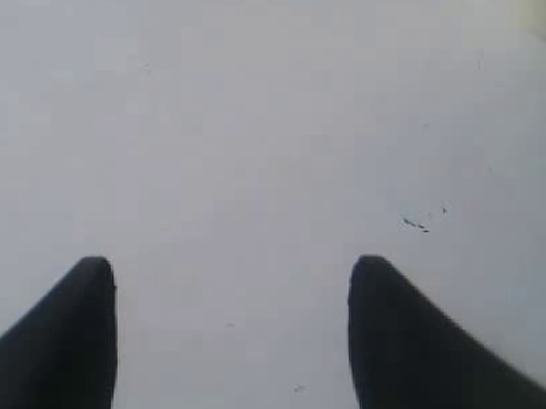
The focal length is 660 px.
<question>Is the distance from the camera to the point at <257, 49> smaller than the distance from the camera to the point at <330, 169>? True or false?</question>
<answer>False</answer>
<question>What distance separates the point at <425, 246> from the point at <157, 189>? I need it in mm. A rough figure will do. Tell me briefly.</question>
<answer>Close to 147 mm.</answer>
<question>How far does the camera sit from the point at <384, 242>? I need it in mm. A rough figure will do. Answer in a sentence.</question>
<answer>It's about 311 mm away.</answer>
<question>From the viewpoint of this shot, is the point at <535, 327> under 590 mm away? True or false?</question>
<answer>True</answer>
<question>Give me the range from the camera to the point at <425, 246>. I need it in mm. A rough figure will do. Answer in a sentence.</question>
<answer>It's roughly 306 mm from the lens.</answer>
